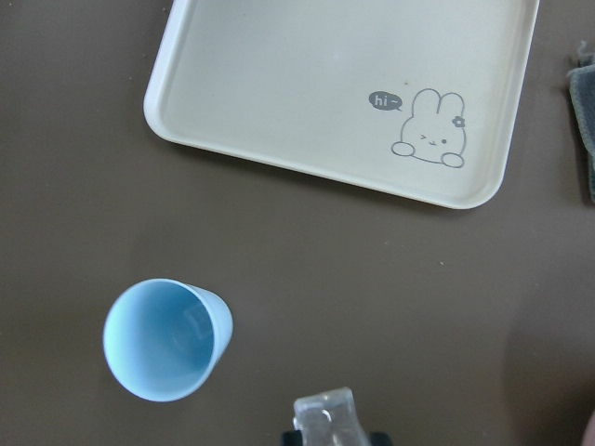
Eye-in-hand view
range to the spot at <319, 95> ... 14.8 inches
3D dist the spot at <558, 39> to the spot at <133, 249> ... 15.9 inches
depth at the spot at <206, 362> ... 13.7 inches
point-to-point distance the spot at <572, 321>–the spot at <206, 362> ... 11.4 inches
